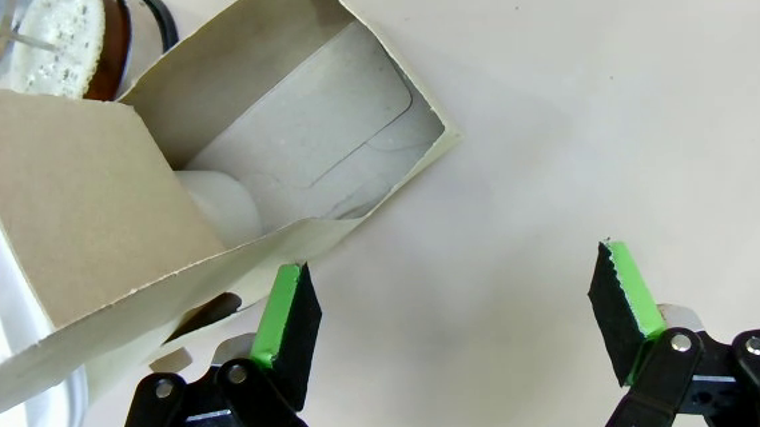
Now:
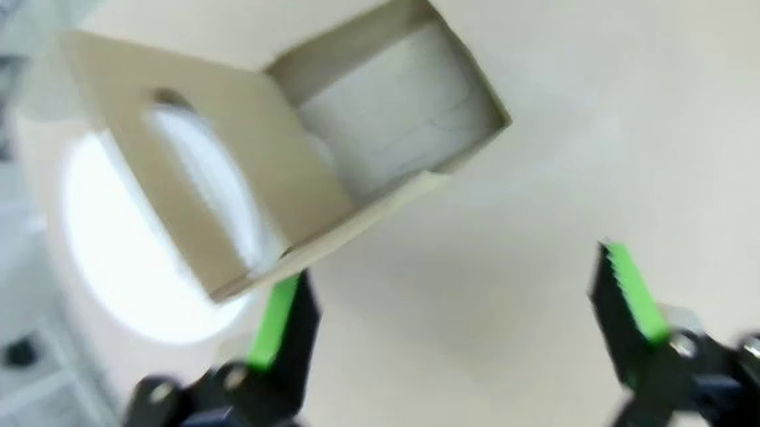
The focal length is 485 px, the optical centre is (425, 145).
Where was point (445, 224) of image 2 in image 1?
[399, 274]
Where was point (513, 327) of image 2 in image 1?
[502, 394]
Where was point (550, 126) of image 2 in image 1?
[522, 132]
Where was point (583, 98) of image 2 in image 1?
[560, 90]
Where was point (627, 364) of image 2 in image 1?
on the gripper
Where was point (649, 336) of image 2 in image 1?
on the gripper
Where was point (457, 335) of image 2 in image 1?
[432, 410]
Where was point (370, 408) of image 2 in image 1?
out of view
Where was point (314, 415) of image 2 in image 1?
out of view
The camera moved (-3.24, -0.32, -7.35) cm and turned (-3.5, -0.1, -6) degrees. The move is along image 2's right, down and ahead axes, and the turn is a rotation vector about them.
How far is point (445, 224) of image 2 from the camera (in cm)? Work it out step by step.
Same point in image 1: (399, 274)
Lens distortion: small
With the camera's turn undone = (399, 274) rotated by (3.5, 0.1, 6) degrees = (389, 239)
Disparity in x = 389 − 445 = -56 px
Pixels from centre = 389 − 425 = -36 px
Depth = (focal length × move right − pixels from centre × move ahead) / disparity = (485 × (-3.24) − (-36) × (-7.35)) / (-56) = (-1571.4 − 264.6) / (-56) = -1836 / (-56) = 32.8 cm
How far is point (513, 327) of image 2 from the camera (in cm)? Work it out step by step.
Same point in image 1: (502, 394)
Lens distortion: too large to triangulate
Depth ≈ 31.5 cm
